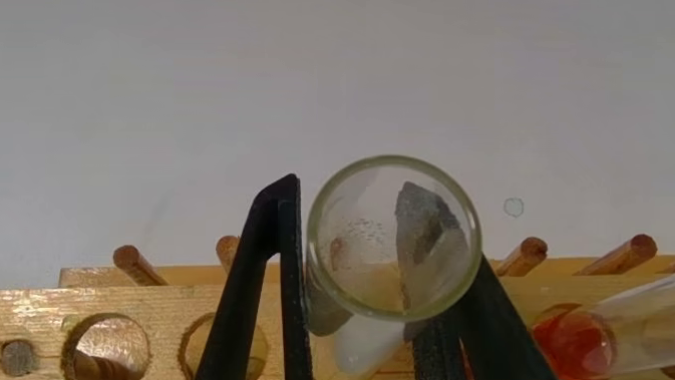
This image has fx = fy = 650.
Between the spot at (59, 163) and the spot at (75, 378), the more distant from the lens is the spot at (59, 163).
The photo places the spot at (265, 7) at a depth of 12.7 inches.
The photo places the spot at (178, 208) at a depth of 10.9 inches.
